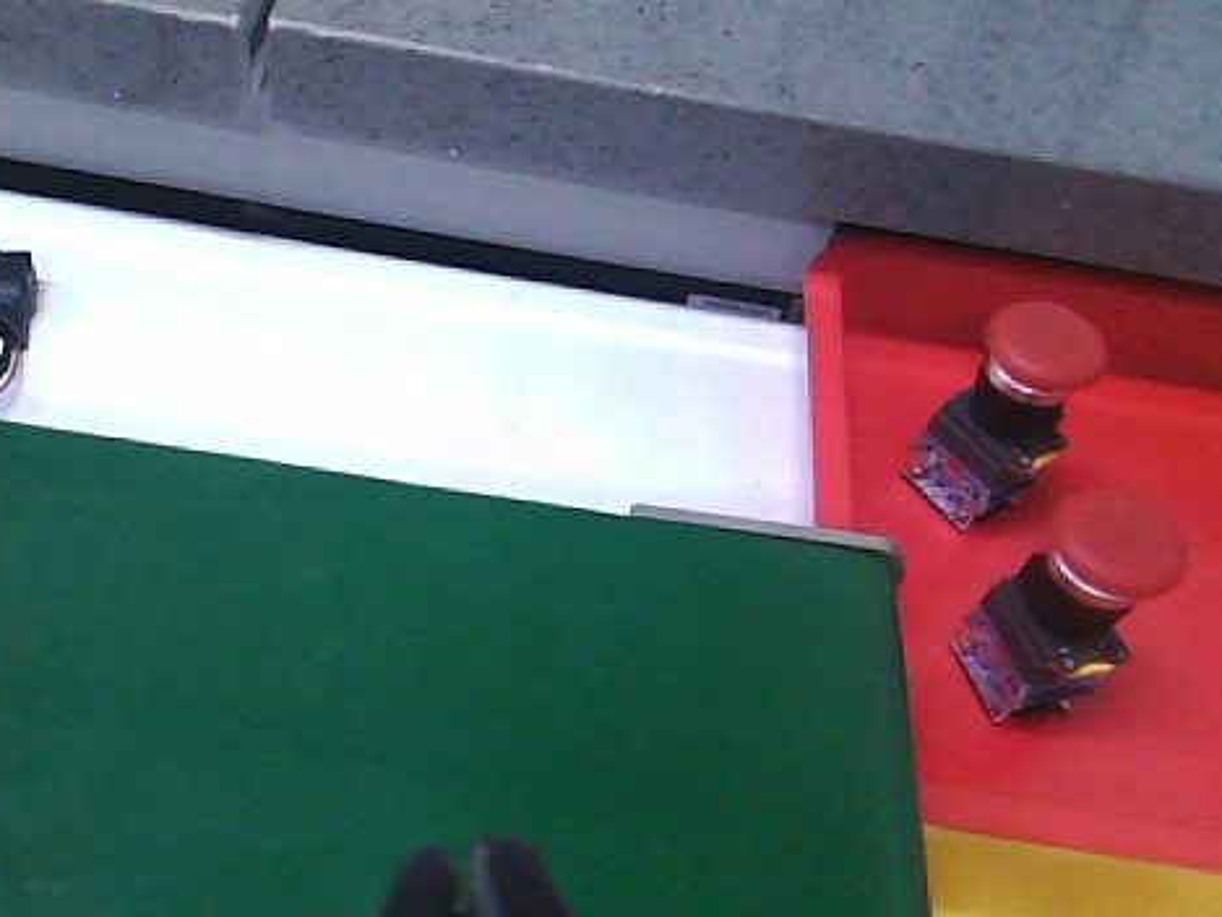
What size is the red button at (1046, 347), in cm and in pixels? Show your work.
Actual span ≈ 3.6 cm
Opposite edges: (988, 347), (1106, 347)
Span in the image = 1106 - 988 = 118 px
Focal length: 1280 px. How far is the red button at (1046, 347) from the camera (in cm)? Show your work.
Depth = focal length × actual span / span in the image = 1280 × 3.6 / 118 = 39.1 cm
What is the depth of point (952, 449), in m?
0.45
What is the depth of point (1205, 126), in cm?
46.1
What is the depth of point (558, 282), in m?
0.53
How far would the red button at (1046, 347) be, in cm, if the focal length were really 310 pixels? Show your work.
Depth = focal length × actual span / span in the image = 310 × 3.6 / 118 = 9.5 cm
